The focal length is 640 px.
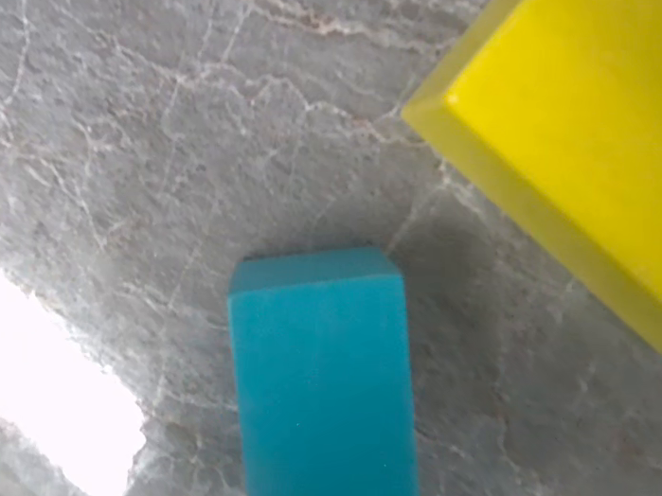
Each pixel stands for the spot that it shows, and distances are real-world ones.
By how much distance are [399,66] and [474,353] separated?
0.158 ft

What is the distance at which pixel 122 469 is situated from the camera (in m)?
0.12

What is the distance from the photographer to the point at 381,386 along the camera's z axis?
9.2 centimetres

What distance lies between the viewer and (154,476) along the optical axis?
0.12m

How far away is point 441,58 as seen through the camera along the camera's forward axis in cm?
11.5

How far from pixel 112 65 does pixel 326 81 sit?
0.123 ft

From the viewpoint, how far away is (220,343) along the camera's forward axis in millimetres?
116

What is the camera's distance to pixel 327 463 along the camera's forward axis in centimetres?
9.3

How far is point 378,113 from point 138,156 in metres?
0.04

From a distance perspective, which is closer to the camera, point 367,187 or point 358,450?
point 358,450

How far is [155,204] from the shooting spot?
0.368 ft

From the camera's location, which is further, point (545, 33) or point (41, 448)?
point (41, 448)

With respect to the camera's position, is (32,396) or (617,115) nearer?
(617,115)

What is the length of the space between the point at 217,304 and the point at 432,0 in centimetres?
6.0

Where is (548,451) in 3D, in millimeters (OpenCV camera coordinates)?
(37, 34, 125)

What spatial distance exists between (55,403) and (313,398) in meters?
0.06

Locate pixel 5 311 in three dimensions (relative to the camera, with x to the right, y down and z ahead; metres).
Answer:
(-0.062, 0.011, 0.111)

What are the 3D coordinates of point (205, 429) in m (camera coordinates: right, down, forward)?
(-0.024, 0.032, 0.118)

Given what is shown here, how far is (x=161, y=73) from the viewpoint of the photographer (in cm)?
11.0

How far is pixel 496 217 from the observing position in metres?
0.12
